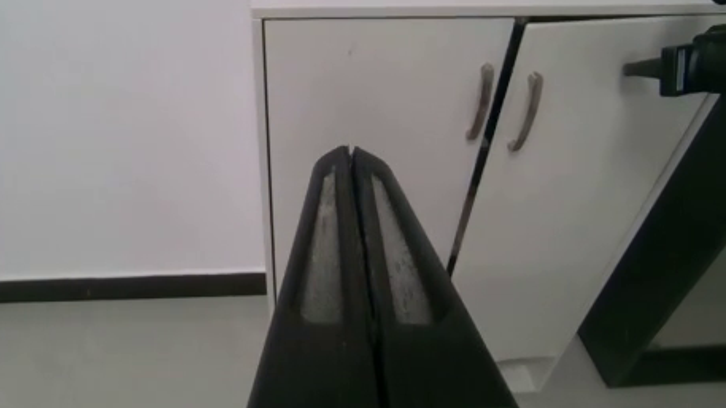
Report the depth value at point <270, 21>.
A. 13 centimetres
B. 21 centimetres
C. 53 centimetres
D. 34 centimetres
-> C. 53 centimetres
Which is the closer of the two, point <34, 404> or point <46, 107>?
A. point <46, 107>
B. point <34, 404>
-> A. point <46, 107>
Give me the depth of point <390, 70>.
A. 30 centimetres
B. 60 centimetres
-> B. 60 centimetres
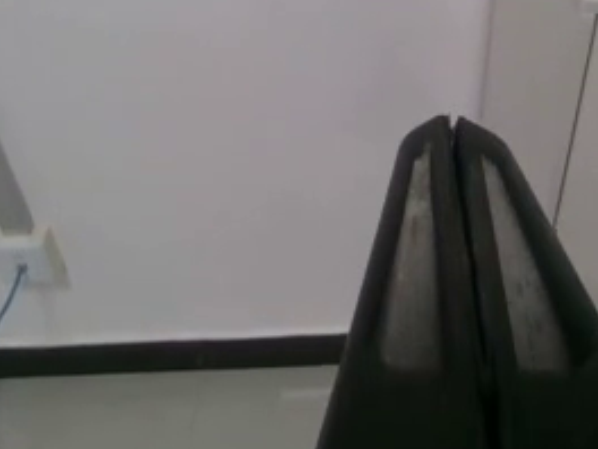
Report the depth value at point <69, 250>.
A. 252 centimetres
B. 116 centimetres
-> B. 116 centimetres
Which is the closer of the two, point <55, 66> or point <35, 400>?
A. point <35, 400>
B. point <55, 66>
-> B. point <55, 66>
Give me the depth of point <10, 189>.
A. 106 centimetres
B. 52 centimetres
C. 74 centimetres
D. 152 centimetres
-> A. 106 centimetres
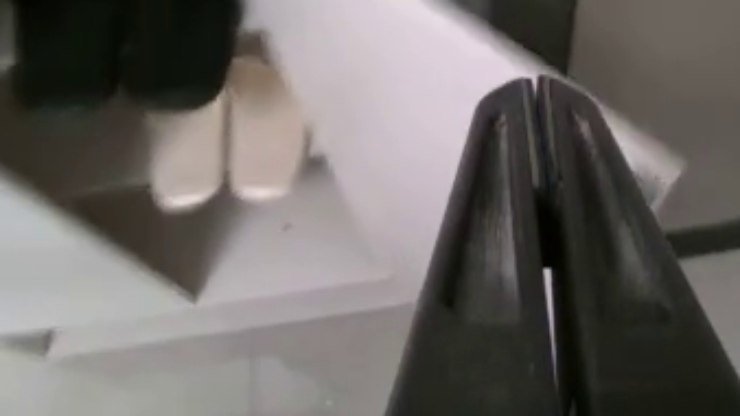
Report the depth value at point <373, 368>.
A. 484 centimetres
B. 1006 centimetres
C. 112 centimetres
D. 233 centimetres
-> C. 112 centimetres
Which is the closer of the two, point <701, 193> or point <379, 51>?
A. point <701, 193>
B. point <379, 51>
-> B. point <379, 51>
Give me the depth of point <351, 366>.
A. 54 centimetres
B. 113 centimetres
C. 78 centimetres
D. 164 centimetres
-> B. 113 centimetres
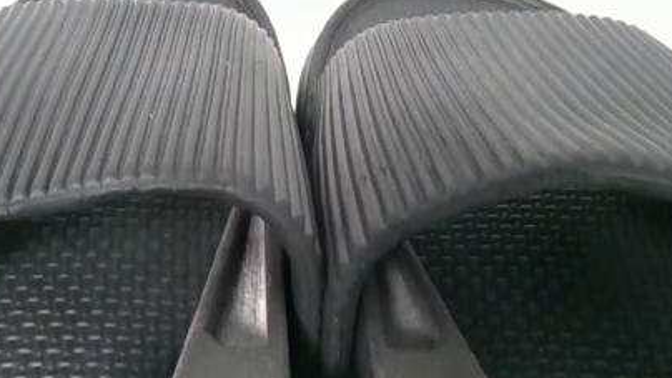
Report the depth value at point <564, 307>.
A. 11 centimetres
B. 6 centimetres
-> A. 11 centimetres
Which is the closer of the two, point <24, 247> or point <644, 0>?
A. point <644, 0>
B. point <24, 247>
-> B. point <24, 247>
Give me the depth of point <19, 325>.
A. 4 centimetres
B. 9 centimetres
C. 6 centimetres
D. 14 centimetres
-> B. 9 centimetres
